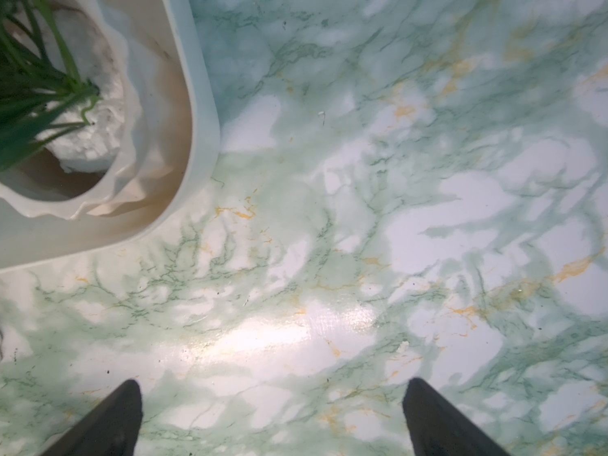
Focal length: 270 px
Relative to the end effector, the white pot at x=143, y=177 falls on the left.
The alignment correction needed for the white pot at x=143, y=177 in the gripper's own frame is 2.1 inches to the left and 2.3 inches up.
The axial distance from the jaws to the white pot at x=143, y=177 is 2.1 inches.
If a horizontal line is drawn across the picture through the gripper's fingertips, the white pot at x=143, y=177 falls above it.
